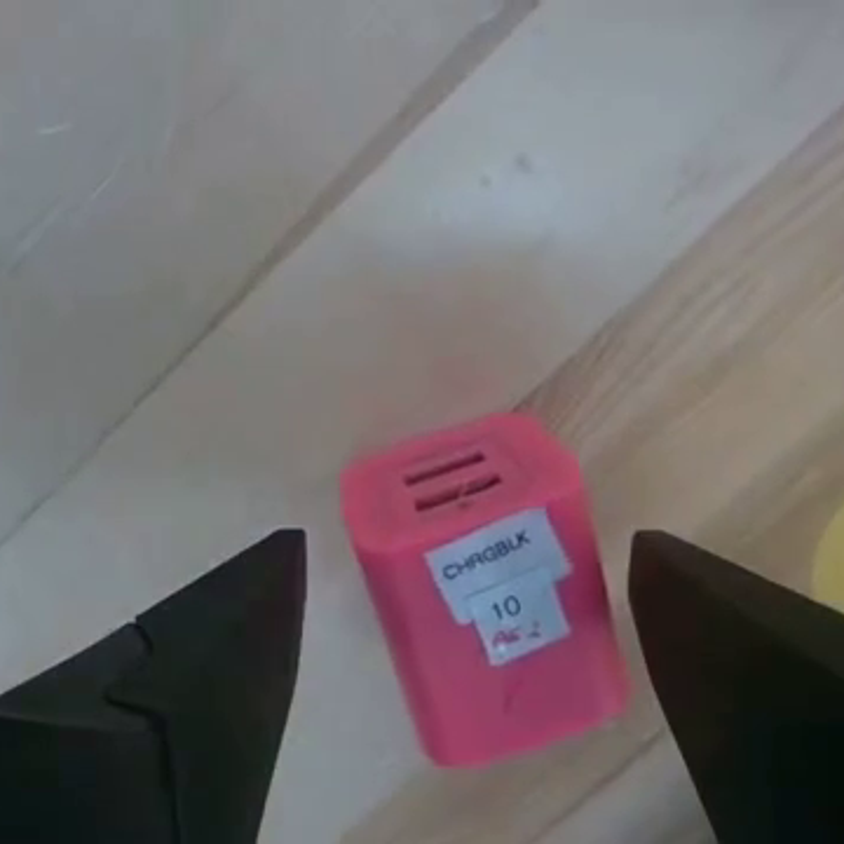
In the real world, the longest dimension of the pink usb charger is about 48 millimeters.
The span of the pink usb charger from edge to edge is 30 millimeters.
